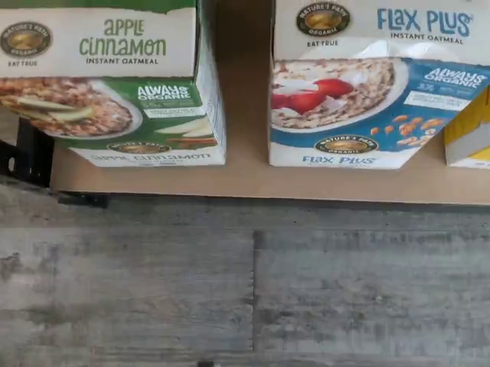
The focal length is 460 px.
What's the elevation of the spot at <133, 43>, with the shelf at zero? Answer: 20.3 cm
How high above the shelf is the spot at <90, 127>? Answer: 13.8 cm
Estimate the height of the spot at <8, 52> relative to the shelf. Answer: 20.3 cm
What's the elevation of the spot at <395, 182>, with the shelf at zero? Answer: 0.0 cm
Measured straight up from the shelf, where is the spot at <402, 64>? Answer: 19.9 cm
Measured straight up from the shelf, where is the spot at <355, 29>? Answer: 20.8 cm
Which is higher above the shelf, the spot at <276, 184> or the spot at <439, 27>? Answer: the spot at <439, 27>
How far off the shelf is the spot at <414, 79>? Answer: 18.4 cm
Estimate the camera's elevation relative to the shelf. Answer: 44.5 cm
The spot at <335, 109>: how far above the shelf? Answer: 14.4 cm
